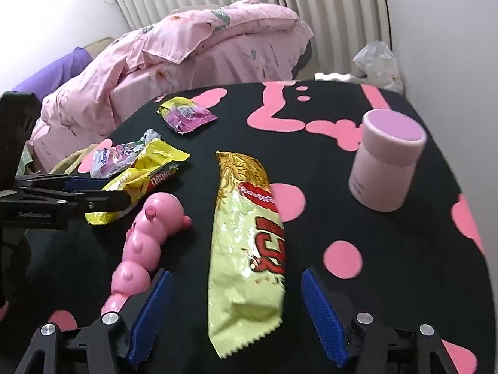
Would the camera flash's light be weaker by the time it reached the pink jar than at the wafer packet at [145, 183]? no
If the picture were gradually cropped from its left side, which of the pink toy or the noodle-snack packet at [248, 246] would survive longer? the noodle-snack packet
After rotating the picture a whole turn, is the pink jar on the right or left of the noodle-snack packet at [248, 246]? right
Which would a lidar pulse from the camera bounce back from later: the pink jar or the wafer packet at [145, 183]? the wafer packet
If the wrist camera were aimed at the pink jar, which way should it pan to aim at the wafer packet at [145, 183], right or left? left
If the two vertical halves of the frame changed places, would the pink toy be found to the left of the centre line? no
